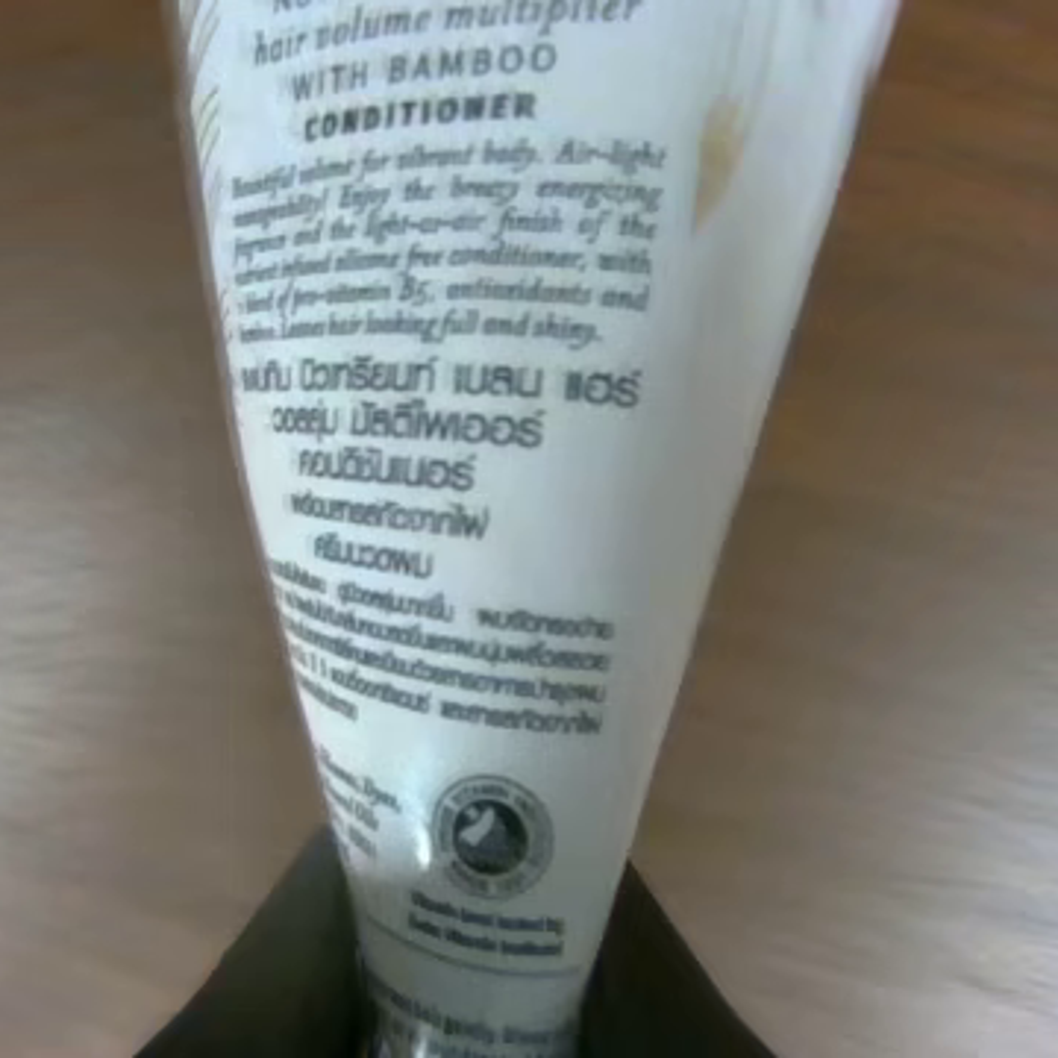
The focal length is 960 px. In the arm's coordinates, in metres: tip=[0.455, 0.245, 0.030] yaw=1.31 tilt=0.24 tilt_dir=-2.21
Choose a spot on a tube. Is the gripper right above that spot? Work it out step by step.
Tube: pixel (515, 180)
Going straight down, the gripper lands at: (511, 705)
Error right in the image ≈ 0.006 m
Error up in the image ≈ 0.065 m
Image right, in the arm's axes = (cos(yaw), sin(yaw)) = (cos(1.31), sin(1.31)) = (0.258, 0.966)
Image up, in the arm's axes = (-sin(yaw), cos(yaw)) = (-0.966, 0.258)
Move = error right × image right + error up × image up = 0.006 × (0.258, 0.966) + 0.065 × (-0.966, 0.258) = (-0.061, 0.023) m
Goal = tip + move = (0.455, 0.245) + (-0.061, 0.023) = (0.394, 0.268) m
Distance to move = √((-0.061)² + 0.023²) = 0.065 m
Lined up (within 0.02 m)? 0.065 ≥ 0.02, so no
